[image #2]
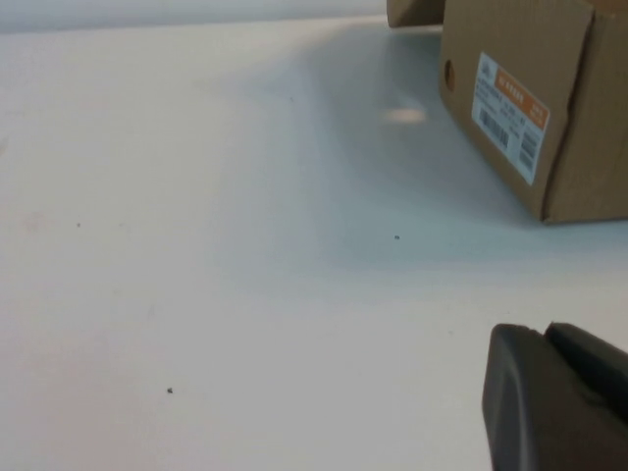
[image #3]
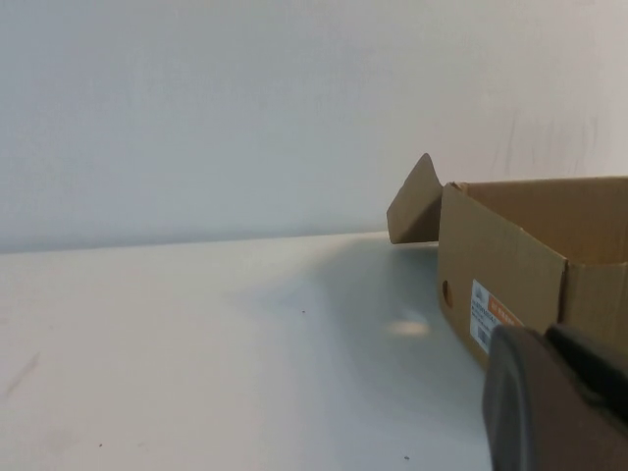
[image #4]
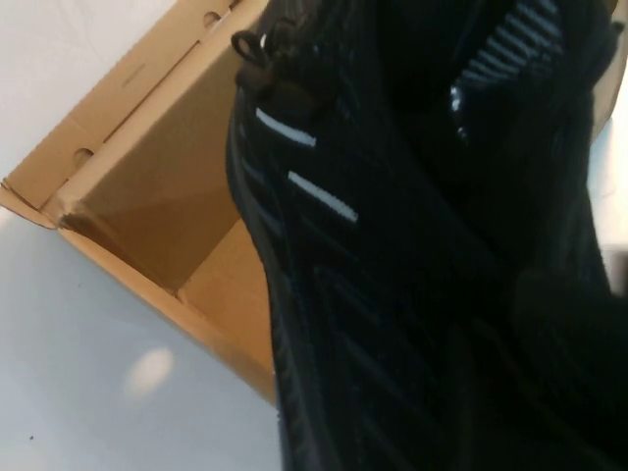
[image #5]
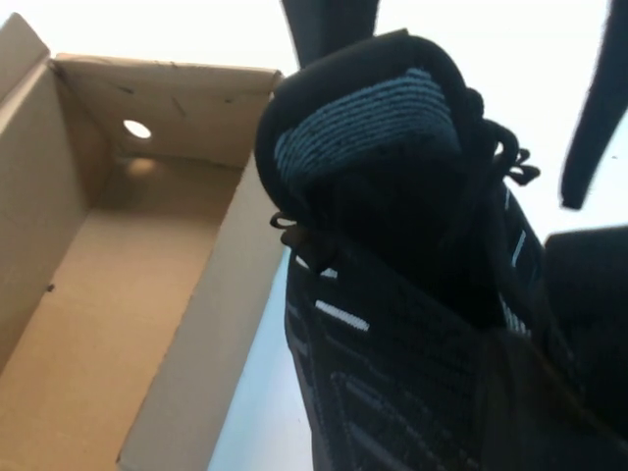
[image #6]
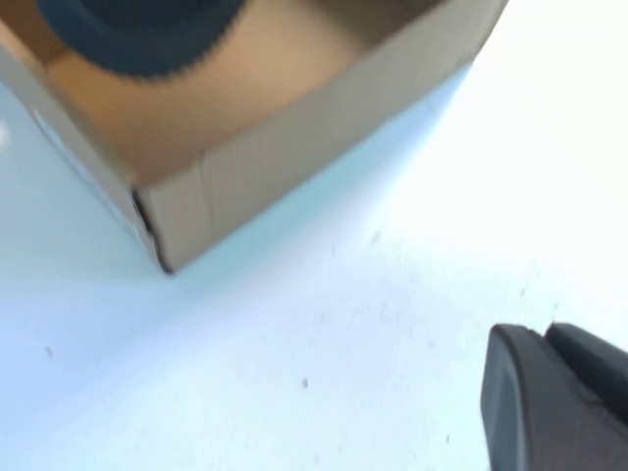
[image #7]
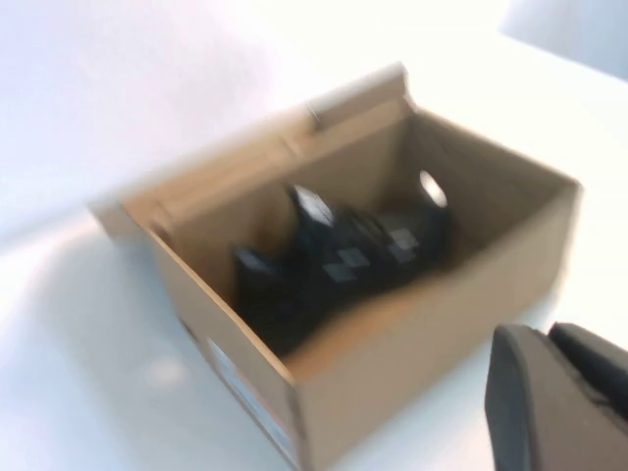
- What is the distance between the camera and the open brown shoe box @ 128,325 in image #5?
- I'd say 0.51 meters.
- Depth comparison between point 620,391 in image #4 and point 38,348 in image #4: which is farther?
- Point 38,348 in image #4 sits farther back.
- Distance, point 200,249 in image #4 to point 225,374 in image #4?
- About 0.11 meters.
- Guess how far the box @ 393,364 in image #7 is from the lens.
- Around 0.44 meters.
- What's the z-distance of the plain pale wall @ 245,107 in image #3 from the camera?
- About 0.71 meters from the camera.
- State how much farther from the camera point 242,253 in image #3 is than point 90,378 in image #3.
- Just about 0.25 meters.
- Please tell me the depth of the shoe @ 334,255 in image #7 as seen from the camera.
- Estimated at 0.56 meters.
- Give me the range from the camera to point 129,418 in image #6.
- I'd say 0.38 meters.
